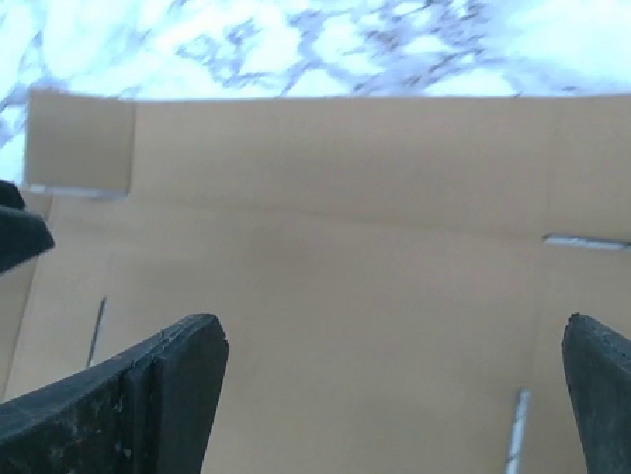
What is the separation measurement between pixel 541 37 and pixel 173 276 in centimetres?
23.1

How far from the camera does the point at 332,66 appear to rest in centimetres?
32.6

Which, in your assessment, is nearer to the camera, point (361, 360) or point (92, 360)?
point (361, 360)

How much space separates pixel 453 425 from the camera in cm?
24.6

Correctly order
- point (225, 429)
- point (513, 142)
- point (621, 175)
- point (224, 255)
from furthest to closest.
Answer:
1. point (224, 255)
2. point (225, 429)
3. point (513, 142)
4. point (621, 175)

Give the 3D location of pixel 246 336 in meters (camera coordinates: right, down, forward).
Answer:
(-0.034, 0.051, 0.318)

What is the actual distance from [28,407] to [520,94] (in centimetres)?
22.9

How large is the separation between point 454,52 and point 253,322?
0.166 meters

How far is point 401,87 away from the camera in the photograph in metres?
0.298

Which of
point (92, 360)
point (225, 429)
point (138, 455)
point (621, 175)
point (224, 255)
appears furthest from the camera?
point (92, 360)

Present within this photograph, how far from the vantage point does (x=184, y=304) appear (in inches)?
13.67

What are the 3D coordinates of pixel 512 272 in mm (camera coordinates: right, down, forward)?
(82, 15, 246)

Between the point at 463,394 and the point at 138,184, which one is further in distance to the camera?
the point at 138,184

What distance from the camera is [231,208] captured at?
0.343 metres

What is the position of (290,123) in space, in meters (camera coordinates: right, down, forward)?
(-0.012, -0.061, 0.333)

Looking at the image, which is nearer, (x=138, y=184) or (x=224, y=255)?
(x=224, y=255)

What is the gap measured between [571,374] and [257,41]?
0.283m

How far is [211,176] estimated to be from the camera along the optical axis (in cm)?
35.8

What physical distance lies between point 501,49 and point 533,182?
67mm

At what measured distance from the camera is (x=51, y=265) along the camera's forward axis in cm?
42.2

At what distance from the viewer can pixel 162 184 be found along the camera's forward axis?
379 millimetres

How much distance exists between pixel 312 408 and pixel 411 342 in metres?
0.059

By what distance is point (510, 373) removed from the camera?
0.778 feet
